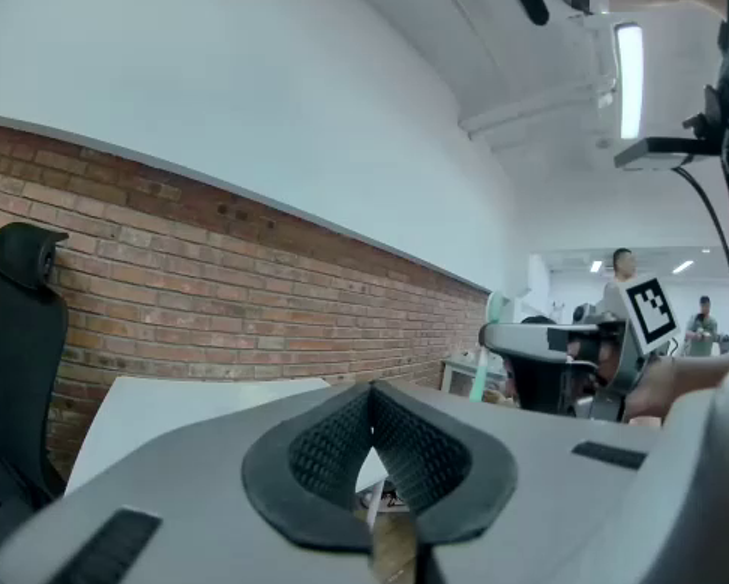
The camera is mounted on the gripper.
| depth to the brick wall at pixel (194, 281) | 65.9 cm |
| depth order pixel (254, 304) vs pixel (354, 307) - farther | pixel (354, 307) |
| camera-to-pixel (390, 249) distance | 114.3 cm |
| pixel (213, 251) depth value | 69.4 cm |
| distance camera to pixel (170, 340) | 61.2 cm |
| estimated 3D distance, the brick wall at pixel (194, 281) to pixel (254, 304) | 22.6 cm |
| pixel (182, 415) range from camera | 50.4 cm |
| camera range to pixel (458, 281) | 187.3 cm |
